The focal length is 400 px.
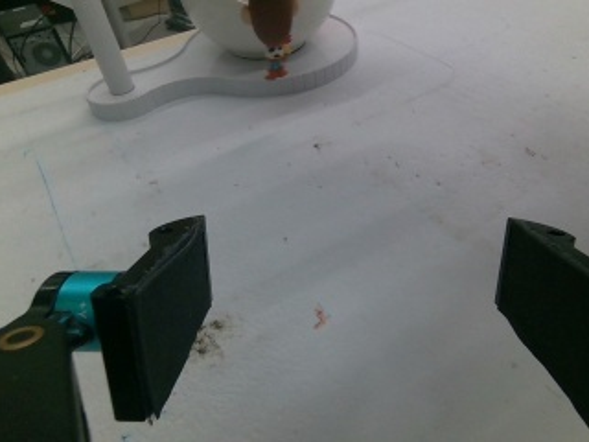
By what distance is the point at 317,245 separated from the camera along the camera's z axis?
0.732 feet

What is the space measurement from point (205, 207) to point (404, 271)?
0.417 ft

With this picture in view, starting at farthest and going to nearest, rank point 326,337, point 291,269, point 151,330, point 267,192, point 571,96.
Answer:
point 571,96 → point 267,192 → point 291,269 → point 326,337 → point 151,330

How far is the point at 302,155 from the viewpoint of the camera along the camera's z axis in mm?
281

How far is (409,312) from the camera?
189 millimetres

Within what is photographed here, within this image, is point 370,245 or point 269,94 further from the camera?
point 269,94

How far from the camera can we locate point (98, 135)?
32.1 centimetres

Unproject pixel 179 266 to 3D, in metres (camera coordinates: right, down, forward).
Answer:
(-0.023, 0.009, 0.082)

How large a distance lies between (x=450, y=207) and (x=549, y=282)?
0.157 metres

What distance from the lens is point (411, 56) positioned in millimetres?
377

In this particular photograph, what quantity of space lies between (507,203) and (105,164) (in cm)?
27.1

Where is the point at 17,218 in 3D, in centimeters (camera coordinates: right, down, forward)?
(-17.5, -0.2, 26.1)

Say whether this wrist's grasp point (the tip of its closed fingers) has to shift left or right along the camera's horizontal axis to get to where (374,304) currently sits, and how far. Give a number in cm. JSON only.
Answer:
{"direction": "right", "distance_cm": 2.4}

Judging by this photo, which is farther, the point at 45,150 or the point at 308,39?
the point at 308,39

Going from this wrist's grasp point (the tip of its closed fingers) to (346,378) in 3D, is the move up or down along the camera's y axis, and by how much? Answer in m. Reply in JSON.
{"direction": "down", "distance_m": 0.060}

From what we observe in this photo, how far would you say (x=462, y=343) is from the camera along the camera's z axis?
0.576 ft

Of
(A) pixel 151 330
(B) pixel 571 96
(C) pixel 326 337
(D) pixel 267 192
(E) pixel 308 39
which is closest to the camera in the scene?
(A) pixel 151 330

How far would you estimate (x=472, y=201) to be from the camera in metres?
0.237

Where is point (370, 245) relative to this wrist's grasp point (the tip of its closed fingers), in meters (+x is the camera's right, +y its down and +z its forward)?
(0.027, 0.006, 0.107)

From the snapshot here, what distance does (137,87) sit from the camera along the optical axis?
0.342 m

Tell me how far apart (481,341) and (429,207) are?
3.45 inches

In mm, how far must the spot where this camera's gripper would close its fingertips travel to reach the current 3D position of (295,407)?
87

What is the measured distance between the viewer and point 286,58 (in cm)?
35.7

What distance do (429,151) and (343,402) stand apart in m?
0.180

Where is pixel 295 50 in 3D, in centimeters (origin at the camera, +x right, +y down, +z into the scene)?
(0.1, -15.3, 35.9)

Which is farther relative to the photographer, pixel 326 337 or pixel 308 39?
pixel 308 39

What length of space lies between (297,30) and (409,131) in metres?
0.130
